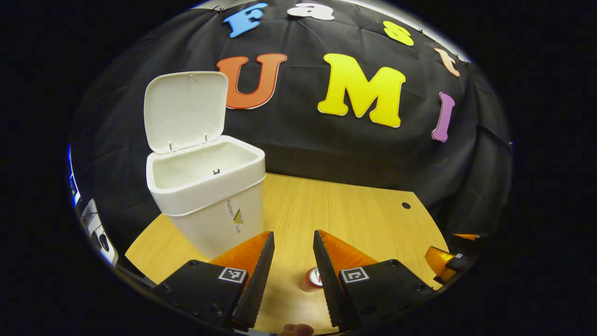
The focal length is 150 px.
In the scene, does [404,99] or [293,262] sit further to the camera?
[404,99]

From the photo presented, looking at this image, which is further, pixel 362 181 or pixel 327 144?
pixel 362 181

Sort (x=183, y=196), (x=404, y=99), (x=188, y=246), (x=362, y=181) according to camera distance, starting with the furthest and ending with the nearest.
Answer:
(x=362, y=181) > (x=404, y=99) > (x=188, y=246) > (x=183, y=196)

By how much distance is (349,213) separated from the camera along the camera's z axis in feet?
1.576

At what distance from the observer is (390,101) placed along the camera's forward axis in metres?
0.432

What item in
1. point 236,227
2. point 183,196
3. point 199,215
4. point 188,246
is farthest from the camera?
point 188,246

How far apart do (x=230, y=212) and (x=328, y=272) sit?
0.184 m

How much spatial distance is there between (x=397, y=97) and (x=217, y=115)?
0.624 metres

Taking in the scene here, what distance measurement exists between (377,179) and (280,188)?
0.442m

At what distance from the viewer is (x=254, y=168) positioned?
21.2 cm

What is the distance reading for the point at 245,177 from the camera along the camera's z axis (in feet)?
0.674

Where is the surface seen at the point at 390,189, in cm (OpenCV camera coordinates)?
(47.0, 10.1, 64.1)

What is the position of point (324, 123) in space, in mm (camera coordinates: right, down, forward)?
(101, -199, 511)

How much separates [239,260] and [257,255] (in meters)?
0.015

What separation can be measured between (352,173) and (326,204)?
206mm

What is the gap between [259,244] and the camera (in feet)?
0.373

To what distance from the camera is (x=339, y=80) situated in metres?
0.431

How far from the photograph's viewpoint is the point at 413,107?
42.7cm

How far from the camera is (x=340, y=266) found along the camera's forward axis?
77 millimetres

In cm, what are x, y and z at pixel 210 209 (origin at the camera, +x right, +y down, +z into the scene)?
(-11.9, 5.9, 17.4)

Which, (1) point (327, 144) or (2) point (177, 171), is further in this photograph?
(1) point (327, 144)

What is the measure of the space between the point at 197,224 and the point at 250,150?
16.7cm

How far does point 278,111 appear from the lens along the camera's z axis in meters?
0.510
